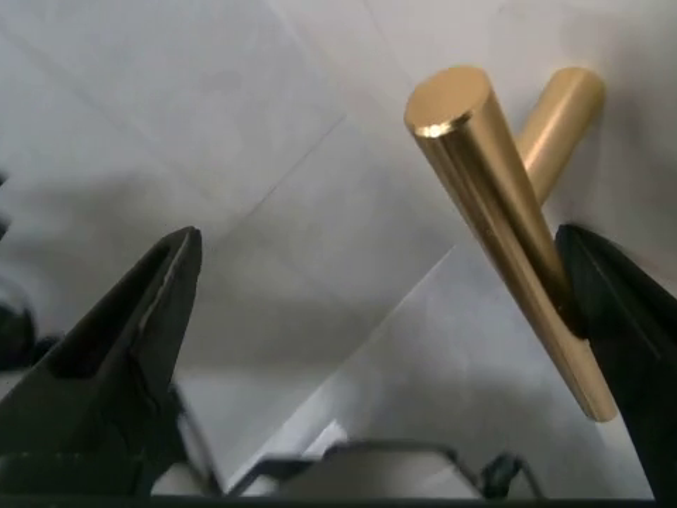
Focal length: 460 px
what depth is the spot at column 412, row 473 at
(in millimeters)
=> 495 mm
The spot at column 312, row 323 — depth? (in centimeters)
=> 80.8 cm
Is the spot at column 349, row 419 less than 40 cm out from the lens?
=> no
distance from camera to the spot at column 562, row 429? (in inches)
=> 25.5 in
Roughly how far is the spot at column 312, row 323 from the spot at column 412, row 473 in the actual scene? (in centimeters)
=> 35.7 cm
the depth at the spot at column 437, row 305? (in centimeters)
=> 84.7 cm
